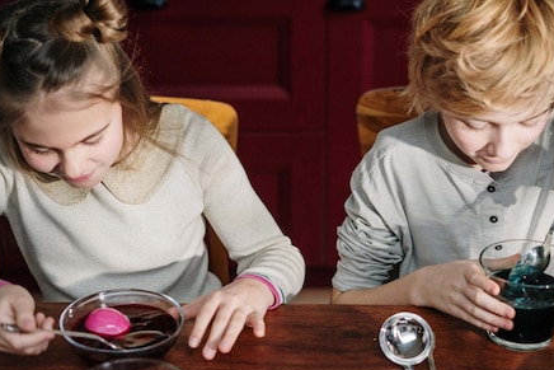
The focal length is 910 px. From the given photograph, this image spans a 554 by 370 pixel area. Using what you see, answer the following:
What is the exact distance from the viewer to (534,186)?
1.46 metres

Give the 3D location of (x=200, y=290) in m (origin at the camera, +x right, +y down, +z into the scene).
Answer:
(-0.13, 0.18, 1.59)

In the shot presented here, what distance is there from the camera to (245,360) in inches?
42.8

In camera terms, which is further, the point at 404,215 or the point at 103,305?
the point at 404,215

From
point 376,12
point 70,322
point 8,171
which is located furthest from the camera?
point 376,12

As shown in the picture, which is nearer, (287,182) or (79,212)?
(79,212)

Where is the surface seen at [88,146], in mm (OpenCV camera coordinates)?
(-270, -54, 1320)

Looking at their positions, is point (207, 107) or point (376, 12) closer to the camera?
point (207, 107)

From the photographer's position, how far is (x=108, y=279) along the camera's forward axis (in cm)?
155

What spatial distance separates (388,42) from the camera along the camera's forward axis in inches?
96.6

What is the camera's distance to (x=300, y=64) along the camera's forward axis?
2.49 m

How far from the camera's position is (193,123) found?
5.03 ft

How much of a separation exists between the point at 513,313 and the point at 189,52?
161 centimetres

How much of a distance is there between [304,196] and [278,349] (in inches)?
61.6

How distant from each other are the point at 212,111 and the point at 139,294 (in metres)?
0.51

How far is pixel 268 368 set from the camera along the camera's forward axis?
3.51 ft

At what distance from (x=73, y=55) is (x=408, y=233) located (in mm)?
608

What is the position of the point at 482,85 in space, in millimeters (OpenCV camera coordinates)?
(279, -135, 1228)

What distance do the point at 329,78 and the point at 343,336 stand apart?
1456 mm

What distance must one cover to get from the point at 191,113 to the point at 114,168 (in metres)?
0.16

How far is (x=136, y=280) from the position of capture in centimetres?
155

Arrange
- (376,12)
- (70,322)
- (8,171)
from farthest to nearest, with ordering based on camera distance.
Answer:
(376,12) > (8,171) > (70,322)

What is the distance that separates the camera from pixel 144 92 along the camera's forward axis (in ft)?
4.82
